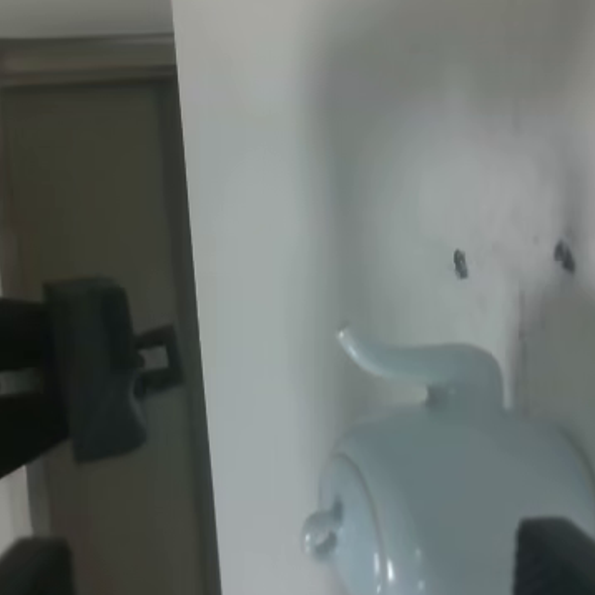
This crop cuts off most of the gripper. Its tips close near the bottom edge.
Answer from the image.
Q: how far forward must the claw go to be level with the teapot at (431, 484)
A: 143 mm.
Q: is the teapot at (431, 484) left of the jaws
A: No.
